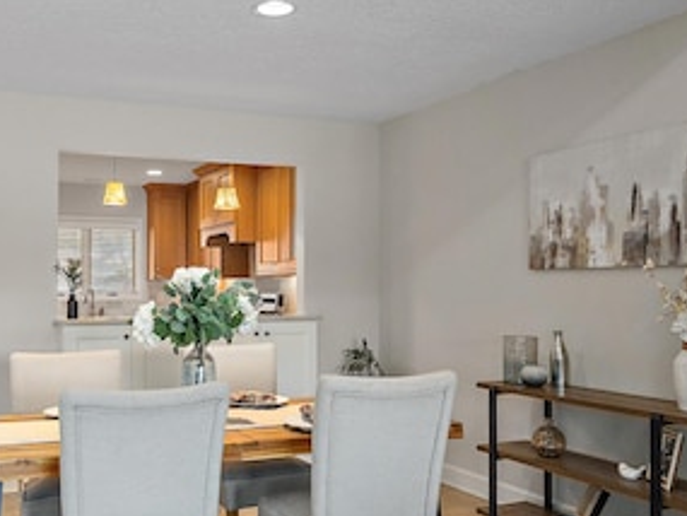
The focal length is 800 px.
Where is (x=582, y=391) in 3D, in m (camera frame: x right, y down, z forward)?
(1.07, 0.62, 3.83)

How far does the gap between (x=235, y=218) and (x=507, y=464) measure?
3111mm

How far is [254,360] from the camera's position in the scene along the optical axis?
3663 millimetres

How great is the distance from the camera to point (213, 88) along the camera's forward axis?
4.52m

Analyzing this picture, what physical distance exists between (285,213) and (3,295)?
6.96ft

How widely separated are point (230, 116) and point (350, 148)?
885 mm

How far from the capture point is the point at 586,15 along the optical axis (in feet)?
11.9

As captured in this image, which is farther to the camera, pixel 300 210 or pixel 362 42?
pixel 300 210

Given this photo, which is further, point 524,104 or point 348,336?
point 348,336

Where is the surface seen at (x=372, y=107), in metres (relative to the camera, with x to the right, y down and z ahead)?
(0.15, -0.92, 5.14)

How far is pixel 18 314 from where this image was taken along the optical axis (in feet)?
14.5

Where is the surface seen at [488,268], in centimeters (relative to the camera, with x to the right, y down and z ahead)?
(78, 7, 466)

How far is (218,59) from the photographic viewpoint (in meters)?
4.00

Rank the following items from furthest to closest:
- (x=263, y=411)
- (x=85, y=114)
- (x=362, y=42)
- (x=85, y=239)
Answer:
(x=85, y=239) → (x=85, y=114) → (x=362, y=42) → (x=263, y=411)

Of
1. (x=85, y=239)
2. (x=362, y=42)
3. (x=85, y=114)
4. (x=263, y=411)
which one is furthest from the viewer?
(x=85, y=239)

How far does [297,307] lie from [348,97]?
1.38m

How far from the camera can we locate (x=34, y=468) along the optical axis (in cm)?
204

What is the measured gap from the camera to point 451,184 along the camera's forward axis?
4969 millimetres

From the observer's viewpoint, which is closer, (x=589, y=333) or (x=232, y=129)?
(x=589, y=333)

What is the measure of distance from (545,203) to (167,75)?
2.05 meters

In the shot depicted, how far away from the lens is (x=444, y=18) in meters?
3.57

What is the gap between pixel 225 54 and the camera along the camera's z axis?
3929 mm

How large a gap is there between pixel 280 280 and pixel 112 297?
2234 millimetres
